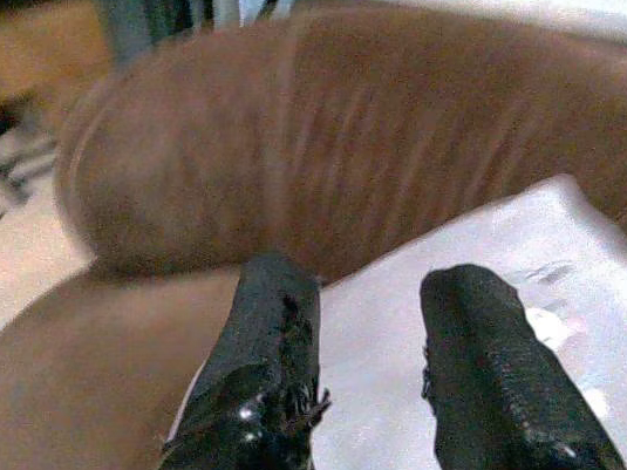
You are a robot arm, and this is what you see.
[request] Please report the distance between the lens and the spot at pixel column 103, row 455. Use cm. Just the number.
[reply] 46.7
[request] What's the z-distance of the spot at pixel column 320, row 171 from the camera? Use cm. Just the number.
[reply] 57.9
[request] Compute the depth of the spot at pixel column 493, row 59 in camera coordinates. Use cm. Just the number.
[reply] 46.4
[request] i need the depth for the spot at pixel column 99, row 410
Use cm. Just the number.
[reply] 50.6
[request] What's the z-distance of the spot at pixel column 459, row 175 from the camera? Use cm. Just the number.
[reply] 46.7
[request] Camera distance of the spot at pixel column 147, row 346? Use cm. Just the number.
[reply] 57.7
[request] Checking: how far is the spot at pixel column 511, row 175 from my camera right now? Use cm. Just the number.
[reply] 43.0
